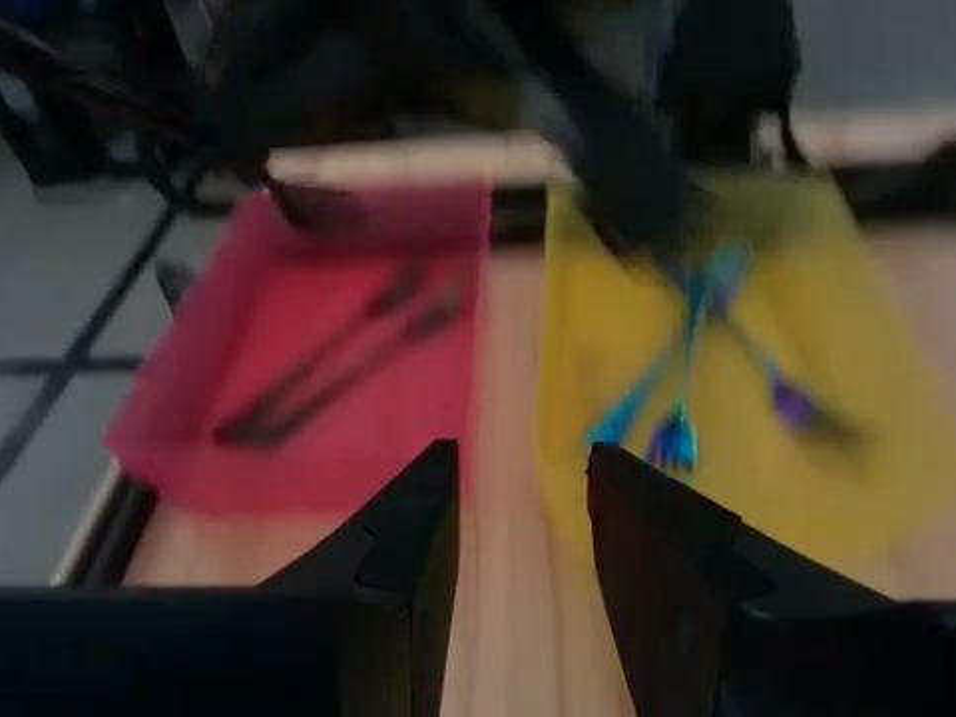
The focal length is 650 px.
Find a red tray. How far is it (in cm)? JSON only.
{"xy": [198, 379], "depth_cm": 39.9}
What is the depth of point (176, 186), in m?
2.375
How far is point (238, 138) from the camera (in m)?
0.169
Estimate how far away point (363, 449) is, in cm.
38.5
